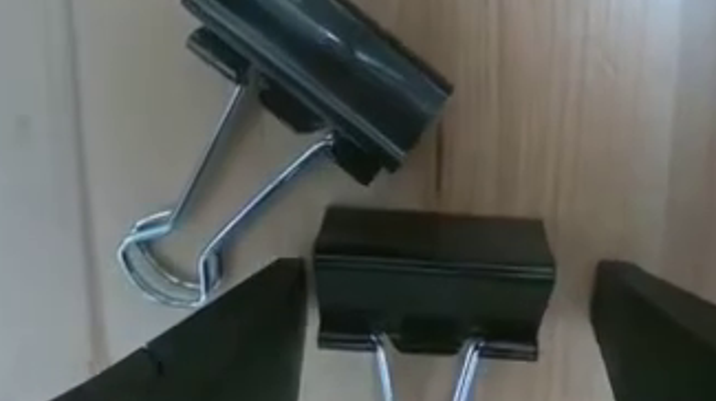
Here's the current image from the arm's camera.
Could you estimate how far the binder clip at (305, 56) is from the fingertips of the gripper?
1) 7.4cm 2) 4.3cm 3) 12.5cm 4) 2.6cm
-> 2)
